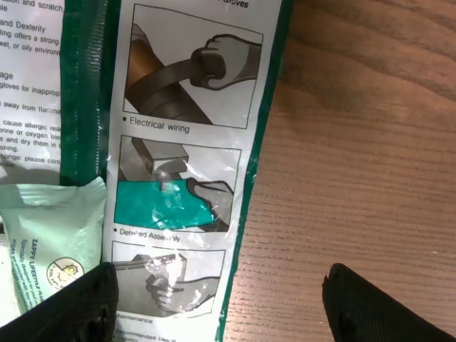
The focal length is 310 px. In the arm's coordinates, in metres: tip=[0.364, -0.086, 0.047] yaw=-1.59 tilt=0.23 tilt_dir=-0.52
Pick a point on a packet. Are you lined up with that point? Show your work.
Packet: pixel (199, 48)
Going straight down, the gripper lands at: (205, 222)
Error right in the image ≈ -0.002 m
Error up in the image ≈ 0.072 m
Image right, in the arm's axes = (cos(yaw), sin(yaw)) = (cos(-1.59), sin(-1.59)) = (-0.019, -1.000)
Image up, in the arm's axes = (-sin(yaw), cos(yaw)) = (1.000, -0.019)
Move = error right * image right + error up * image up = -0.002 * (-0.019, -1.000) + 0.072 * (1.000, -0.019) = (0.072, 0.001) m
Goal = tip + move = (0.364, -0.086) + (0.072, 0.001) = (0.436, -0.085) m
Length of the move = sqrt(0.072^2 + 0.001^2) = 0.072 m
Lined up (within 0.02 m)? 0.072 >= 0.02, so no
